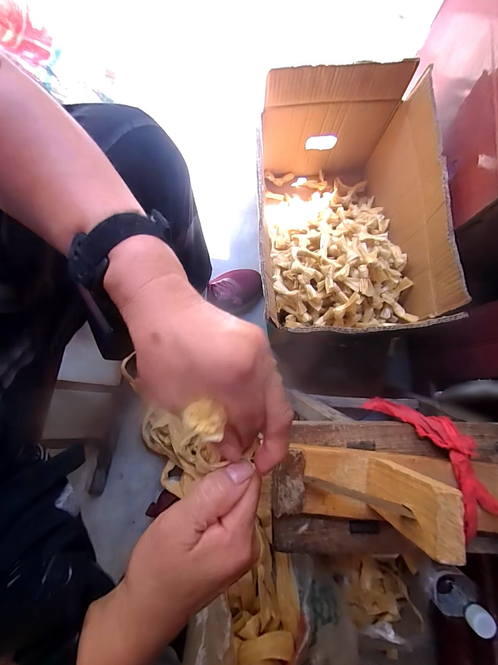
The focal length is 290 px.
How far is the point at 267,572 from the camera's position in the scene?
45.4cm

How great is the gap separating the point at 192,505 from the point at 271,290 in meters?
0.325

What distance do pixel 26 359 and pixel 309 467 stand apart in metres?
0.321

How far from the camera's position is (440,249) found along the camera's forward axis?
461 mm

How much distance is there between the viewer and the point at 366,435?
311 mm

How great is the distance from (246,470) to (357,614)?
0.534 metres

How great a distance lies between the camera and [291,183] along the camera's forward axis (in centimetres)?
74.1

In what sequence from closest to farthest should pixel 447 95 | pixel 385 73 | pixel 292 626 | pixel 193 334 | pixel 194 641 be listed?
pixel 193 334, pixel 194 641, pixel 292 626, pixel 385 73, pixel 447 95

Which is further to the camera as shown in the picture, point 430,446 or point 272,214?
point 272,214

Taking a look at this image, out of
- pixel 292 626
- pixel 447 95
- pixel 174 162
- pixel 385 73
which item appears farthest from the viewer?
pixel 447 95

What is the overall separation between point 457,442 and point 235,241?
59.9cm

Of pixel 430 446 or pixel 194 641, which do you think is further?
pixel 194 641

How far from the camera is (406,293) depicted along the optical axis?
576 millimetres

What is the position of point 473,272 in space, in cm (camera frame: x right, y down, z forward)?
(42.4, -11.4, 55.0)

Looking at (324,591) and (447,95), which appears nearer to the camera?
(324,591)

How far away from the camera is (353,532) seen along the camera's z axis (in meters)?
0.294

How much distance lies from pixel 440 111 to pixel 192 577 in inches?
45.30

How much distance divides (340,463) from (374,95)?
0.648 metres

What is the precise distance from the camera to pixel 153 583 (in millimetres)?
160

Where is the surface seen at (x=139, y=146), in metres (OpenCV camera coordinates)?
(-0.103, -0.174, 0.272)

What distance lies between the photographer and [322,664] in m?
0.386

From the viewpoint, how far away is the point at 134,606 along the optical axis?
0.530 feet

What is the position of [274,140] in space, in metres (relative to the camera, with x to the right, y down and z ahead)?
(0.057, -0.430, 0.651)
